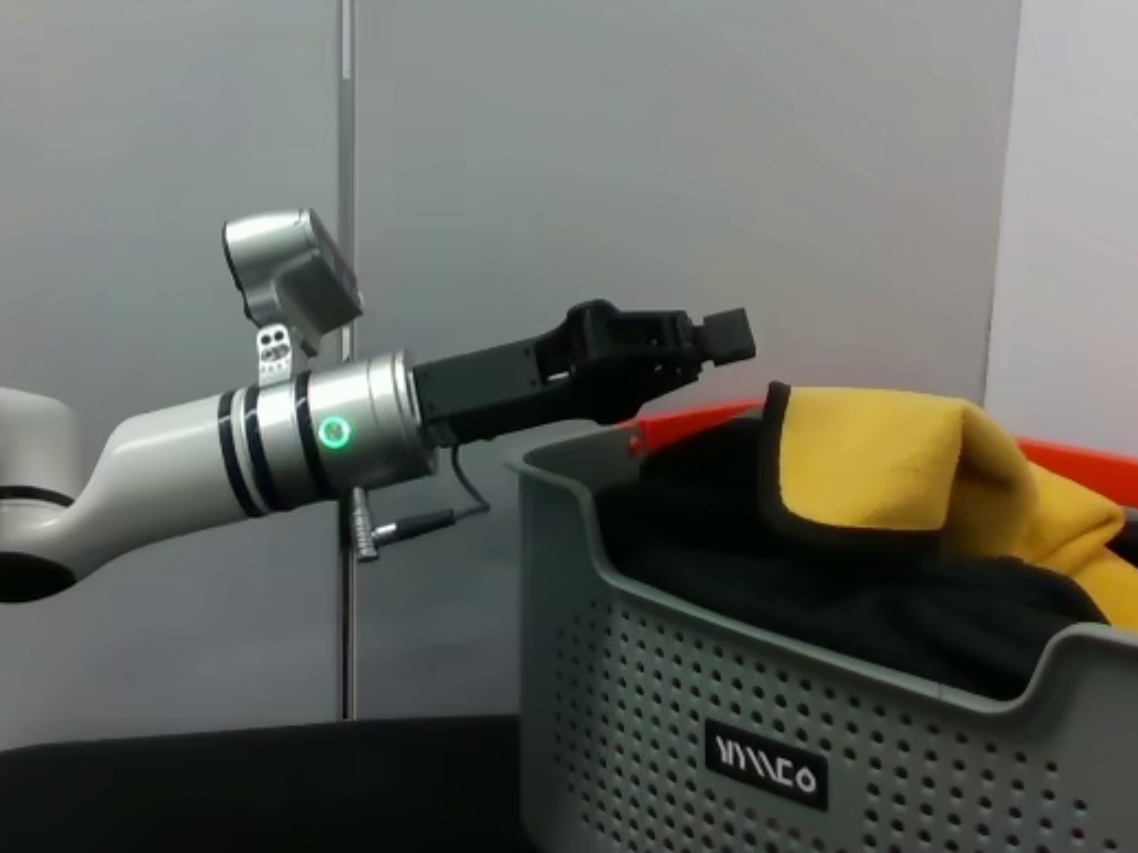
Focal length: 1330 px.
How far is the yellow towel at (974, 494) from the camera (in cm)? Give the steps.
Real size ~ 15.4 cm
Opposite edges: (767, 436), (1115, 534)
Apparent size = sqrt((1115 - 767)**2 + (534 - 436)**2) = 362 px
Distance from the camera = focal length * real size / apparent size = 1330 * 15.4 / 362 = 56.6 cm
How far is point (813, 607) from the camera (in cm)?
50.5
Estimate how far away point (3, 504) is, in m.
0.502
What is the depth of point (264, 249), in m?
0.551
